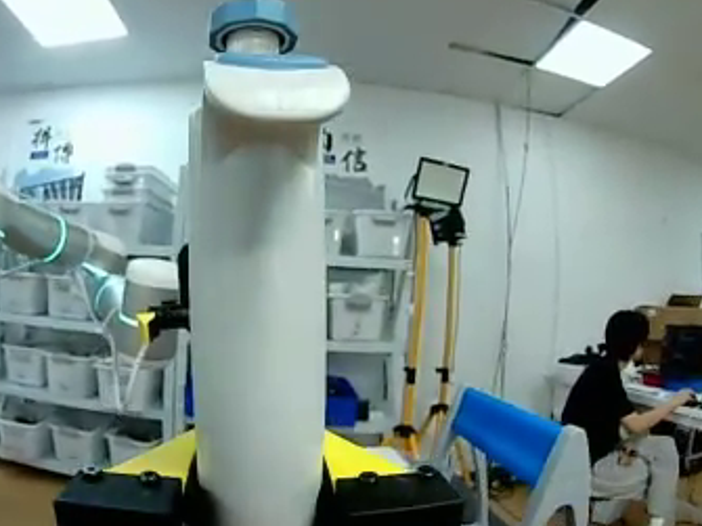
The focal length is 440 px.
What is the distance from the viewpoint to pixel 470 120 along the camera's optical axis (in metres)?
2.975

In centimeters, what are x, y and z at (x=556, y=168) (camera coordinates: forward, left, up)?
(306.6, -158.9, 70.4)

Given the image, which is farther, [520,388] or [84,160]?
[520,388]

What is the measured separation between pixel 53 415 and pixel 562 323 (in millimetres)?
3431

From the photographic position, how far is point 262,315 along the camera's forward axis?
0.072 metres

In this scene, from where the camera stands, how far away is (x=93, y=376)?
1904 millimetres

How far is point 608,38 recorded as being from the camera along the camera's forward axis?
6.477 ft

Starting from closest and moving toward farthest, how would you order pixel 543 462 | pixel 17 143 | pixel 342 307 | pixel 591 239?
pixel 543 462 → pixel 342 307 → pixel 17 143 → pixel 591 239

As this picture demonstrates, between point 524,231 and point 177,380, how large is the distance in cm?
243.5

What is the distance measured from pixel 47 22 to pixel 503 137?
3054 millimetres

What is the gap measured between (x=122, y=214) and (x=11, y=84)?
176.1cm

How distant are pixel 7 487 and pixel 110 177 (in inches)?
71.82

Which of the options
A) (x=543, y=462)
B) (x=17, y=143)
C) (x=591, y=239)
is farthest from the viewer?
(x=591, y=239)

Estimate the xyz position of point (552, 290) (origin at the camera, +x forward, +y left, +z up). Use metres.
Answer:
(2.963, -1.467, -0.183)

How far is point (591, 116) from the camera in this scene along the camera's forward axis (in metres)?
3.000

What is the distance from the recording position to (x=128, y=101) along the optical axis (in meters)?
2.623

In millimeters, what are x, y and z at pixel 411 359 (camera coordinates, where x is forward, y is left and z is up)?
(2104, -304, -460)

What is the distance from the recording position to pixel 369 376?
268.3cm

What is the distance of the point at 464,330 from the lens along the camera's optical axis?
9.211 feet

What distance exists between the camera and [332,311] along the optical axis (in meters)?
2.150

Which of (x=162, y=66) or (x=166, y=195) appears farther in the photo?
(x=162, y=66)

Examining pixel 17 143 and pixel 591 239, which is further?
pixel 591 239

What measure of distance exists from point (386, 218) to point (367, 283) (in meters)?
0.366
